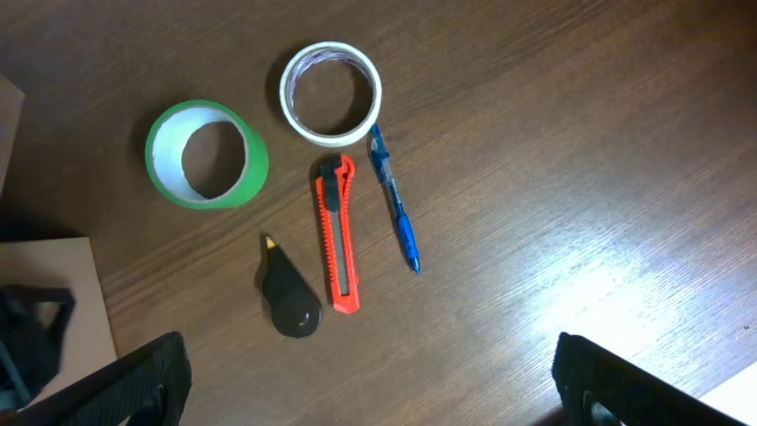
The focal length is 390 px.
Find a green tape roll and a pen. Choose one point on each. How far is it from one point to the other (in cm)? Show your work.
Green tape roll: at (187, 116), depth: about 32.8 cm
Pen: at (380, 154), depth: about 36.0 cm
Gap across the image: about 16.8 cm
Depth gap = 36.0 - 32.8 = 3.2 cm
Straight-line distance = sqrt(gap across the image^2 + depth gap^2) = sqrt(16.8^2 + 3.2^2) = 17.1 cm
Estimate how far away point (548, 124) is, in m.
0.373
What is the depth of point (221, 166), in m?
0.364
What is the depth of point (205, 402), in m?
0.367
